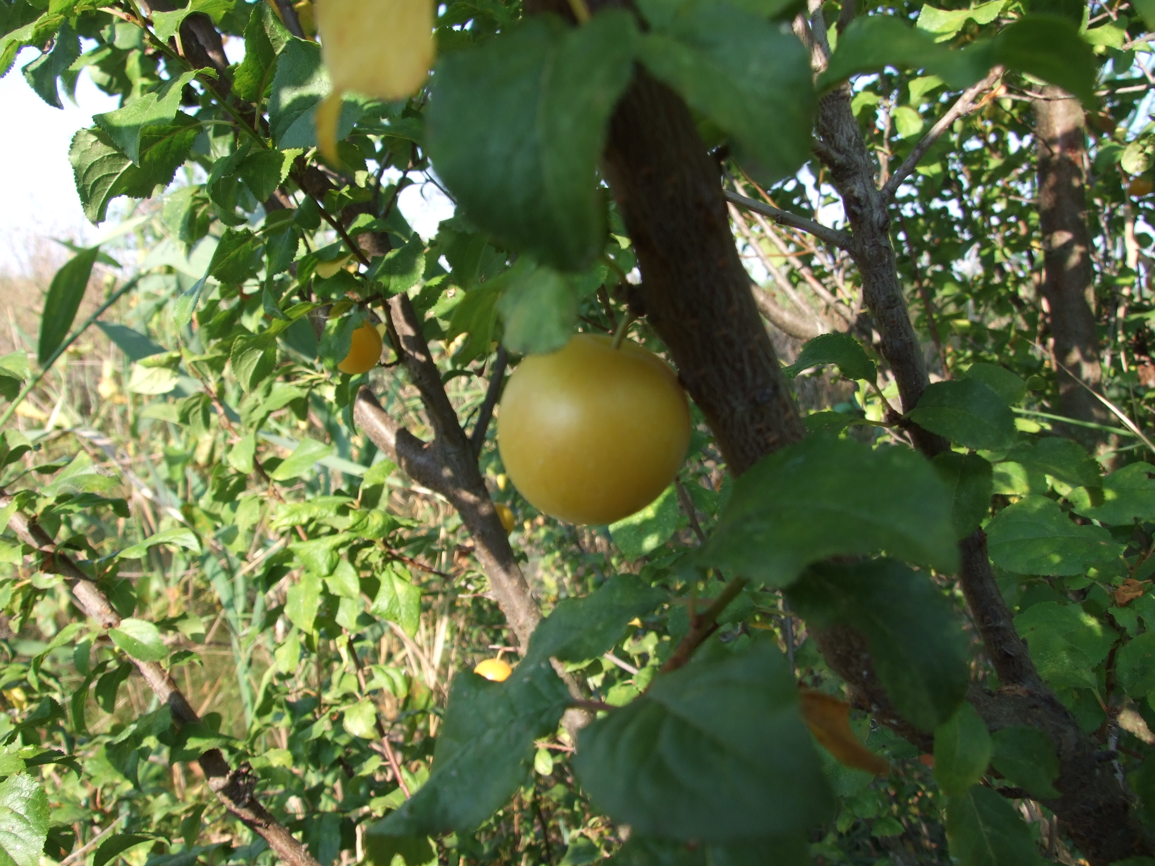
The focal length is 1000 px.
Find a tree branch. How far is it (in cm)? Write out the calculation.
Location: (793, 221)
Endpoints: (722, 193), (854, 245)
Size in the image = √((854 − 722)² + (245 − 193)²) = 142 px
True size ≈ 4.5 cm
Distance from the camera = focal length × true size ÷ size in the image = 1000 × 4.5 ÷ 142 = 31.7 cm
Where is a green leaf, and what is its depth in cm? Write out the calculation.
Location: (831, 512)
Endpoints: (718, 523), (949, 500)
Size in the image = √((949 − 718)² + (523 − 500)²) = 232 px
True size ≈ 4.3 cm
Distance from the camera = focal length × true size ÷ size in the image = 1000 × 4.3 ÷ 232 = 18.5 cm
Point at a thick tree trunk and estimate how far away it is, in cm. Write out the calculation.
Location: (1068, 258)
Endpoints: (1051, 84), (1086, 441)
Size in the image = √((1086 − 1051)² + (441 − 84)²) = 359 px
True size ≈ 26.0 cm
Distance from the camera = focal length × true size ÷ size in the image = 1000 × 26.0 ÷ 359 = 72.4 cm
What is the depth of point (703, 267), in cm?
19.9
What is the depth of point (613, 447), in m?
0.21
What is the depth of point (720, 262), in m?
0.20
